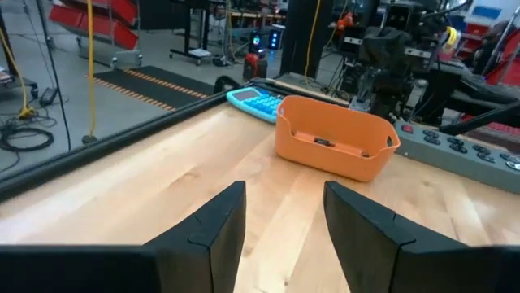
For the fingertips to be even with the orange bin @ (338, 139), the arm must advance 41.0 cm.
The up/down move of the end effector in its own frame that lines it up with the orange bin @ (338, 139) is 10.8 cm down.
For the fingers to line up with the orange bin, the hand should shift 14.2 cm to the right.
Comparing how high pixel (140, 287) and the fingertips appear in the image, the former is lower.
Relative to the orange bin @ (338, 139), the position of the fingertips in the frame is lower.
